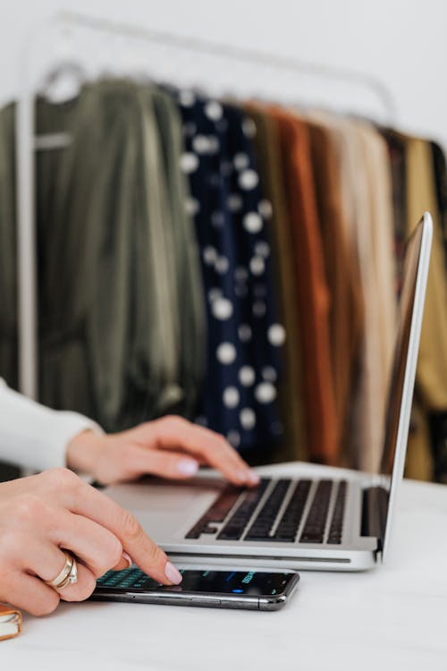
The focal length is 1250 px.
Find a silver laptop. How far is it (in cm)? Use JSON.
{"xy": [299, 500], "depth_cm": 96.8}
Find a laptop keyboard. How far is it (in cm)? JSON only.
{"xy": [274, 513], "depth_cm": 92.2}
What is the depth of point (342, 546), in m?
0.85
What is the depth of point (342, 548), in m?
0.84
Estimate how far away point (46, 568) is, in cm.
78.3
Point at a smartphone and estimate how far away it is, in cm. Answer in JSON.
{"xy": [201, 588], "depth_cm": 80.4}
